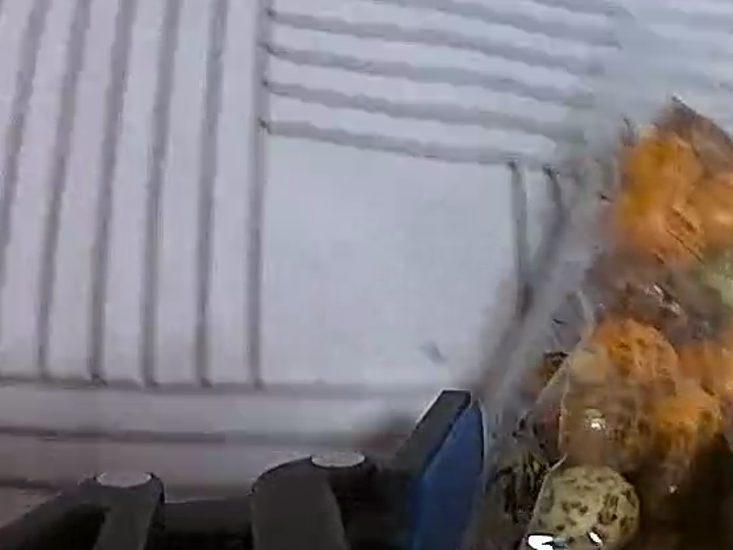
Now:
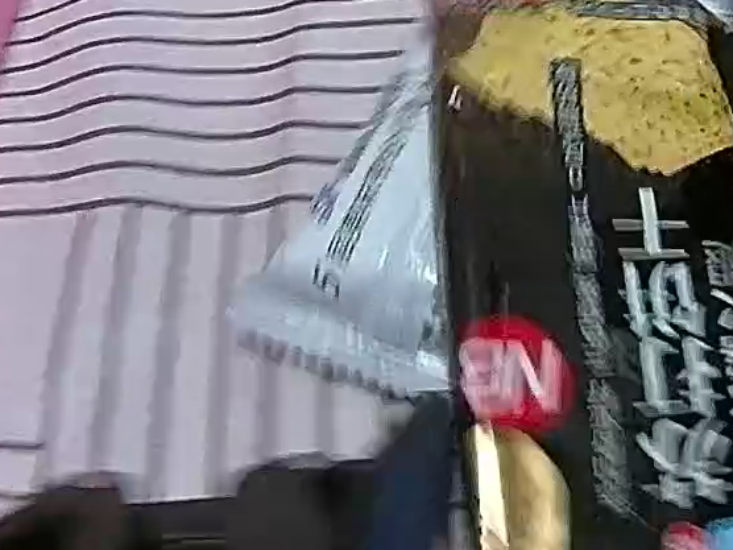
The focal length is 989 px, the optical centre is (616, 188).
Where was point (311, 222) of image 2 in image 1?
out of view
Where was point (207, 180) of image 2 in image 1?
out of view
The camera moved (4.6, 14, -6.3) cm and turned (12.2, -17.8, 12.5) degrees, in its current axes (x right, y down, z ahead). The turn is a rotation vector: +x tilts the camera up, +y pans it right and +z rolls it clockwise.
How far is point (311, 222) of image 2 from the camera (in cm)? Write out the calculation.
Same point in image 1: out of view, so can't triangulate
Depth by eye ≈ 17.7 cm
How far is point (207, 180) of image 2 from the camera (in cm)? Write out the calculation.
Same point in image 1: out of view, so can't triangulate
Depth by eye ≈ 19.3 cm
